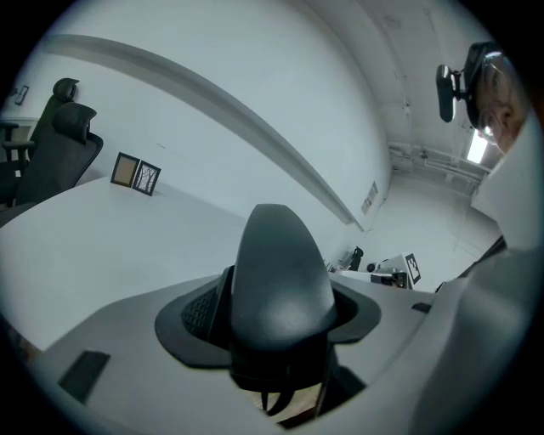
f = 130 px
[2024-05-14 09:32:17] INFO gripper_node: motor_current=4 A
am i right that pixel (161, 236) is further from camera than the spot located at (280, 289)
Yep.
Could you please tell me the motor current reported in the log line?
4 A
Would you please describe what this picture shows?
A fisheye view of a white-walled room shows a dark gripper part in the foreground, a white table with two small framed patterned panels, black office chairs to the left, and part of a person wearing dark headgear at the upper right.
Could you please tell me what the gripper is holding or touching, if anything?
The gripper doesn't appear to be holding anything.
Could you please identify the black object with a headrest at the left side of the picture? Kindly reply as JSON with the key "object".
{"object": "office chair"}
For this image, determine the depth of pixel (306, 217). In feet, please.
Roughly 4.6 ft.
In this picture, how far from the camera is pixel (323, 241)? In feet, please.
Roughly 5.8 ft.
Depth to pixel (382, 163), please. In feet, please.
Roughly 5.3 ft.
